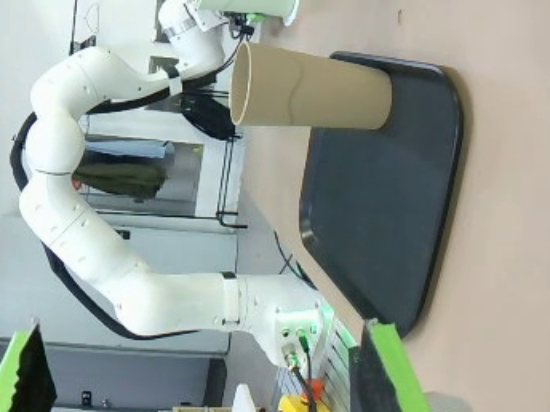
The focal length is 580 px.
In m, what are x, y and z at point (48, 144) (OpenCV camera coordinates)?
(-0.377, -0.102, 0.914)

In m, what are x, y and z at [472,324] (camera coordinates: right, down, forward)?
(0.161, 0.096, 0.445)

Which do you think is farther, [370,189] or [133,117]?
[133,117]

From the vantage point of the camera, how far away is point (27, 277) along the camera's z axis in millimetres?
4253

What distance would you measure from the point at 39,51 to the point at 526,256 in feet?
13.723

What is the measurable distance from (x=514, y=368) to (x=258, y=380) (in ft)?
12.040

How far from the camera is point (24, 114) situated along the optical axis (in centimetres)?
403.1

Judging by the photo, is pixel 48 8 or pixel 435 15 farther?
pixel 48 8

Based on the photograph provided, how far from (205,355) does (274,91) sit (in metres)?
4.566

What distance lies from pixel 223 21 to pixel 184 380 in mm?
4606

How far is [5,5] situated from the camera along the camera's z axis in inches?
147.88

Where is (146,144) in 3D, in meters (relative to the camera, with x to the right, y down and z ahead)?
(-0.954, -0.458, 4.224)

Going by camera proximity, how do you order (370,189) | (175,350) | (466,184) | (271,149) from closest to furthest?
1. (466,184)
2. (370,189)
3. (271,149)
4. (175,350)

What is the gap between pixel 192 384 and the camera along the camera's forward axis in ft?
17.037

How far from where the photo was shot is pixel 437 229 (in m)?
0.487

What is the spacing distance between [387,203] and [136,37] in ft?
12.607

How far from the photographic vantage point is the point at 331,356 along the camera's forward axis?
3.405 feet

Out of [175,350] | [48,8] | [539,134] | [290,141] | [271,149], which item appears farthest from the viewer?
[175,350]

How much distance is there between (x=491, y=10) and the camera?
43.4cm

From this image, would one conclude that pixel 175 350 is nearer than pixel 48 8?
No

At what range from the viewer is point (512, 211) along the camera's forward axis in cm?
40.9

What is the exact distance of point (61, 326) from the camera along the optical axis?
173.60 inches

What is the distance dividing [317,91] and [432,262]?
199 mm
